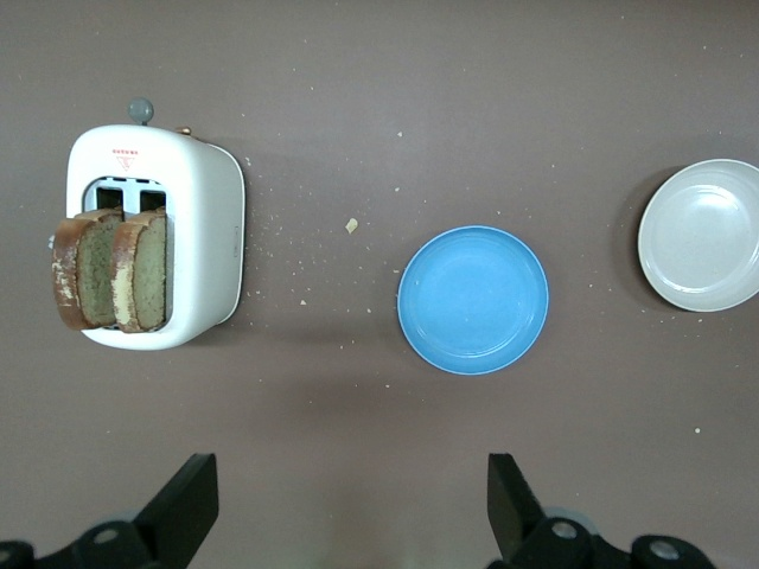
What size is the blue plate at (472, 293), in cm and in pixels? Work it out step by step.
Physical size ≈ 19.9 cm
Edges: (397, 300), (548, 300)
Size in pixels = 548 − 397 = 151 px
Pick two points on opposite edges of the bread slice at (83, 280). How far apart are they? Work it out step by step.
Physical size ≈ 10.3 cm
Edges: (80, 329), (89, 211)
Size in pixels = √((89 − 80)² + (329 − 211)²) = 118 px
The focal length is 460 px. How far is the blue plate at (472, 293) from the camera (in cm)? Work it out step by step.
Distance = focal length × physical size ÷ size in pixels = 460 × 19.9 ÷ 151 = 60.6 cm
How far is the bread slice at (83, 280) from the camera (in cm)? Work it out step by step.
Distance = focal length × physical size ÷ size in pixels = 460 × 10.3 ÷ 118 = 40.2 cm
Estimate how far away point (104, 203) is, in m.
0.449
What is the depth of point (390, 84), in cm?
57.8
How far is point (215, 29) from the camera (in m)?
0.564
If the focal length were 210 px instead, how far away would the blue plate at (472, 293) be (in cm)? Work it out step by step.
Distance = focal length × physical size ÷ size in pixels = 210 × 19.9 ÷ 151 = 27.7 cm
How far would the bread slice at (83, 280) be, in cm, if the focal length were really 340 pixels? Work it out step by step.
Distance = focal length × physical size ÷ size in pixels = 340 × 10.3 ÷ 118 = 29.7 cm
